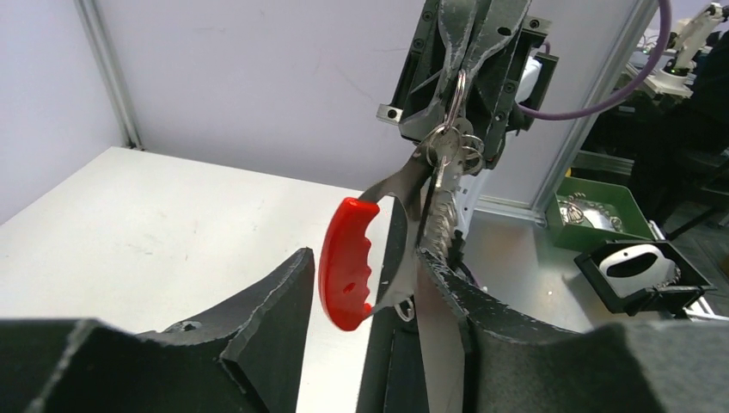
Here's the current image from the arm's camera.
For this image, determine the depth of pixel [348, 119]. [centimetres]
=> Approximately 82.4 centimetres.
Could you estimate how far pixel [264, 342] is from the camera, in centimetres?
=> Approximately 7.8 centimetres.
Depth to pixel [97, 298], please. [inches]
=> Approximately 22.6 inches.
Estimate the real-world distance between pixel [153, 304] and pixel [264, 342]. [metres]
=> Approximately 0.603 metres.
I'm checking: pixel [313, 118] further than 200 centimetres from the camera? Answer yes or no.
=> No.
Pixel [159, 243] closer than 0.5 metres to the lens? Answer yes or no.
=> No.
